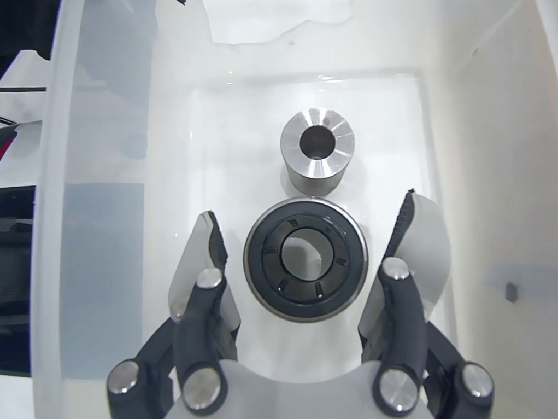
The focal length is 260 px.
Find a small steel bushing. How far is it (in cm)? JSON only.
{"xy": [316, 151], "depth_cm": 13.3}
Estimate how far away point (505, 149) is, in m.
0.126
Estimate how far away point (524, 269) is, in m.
0.119
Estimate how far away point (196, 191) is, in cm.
18.3
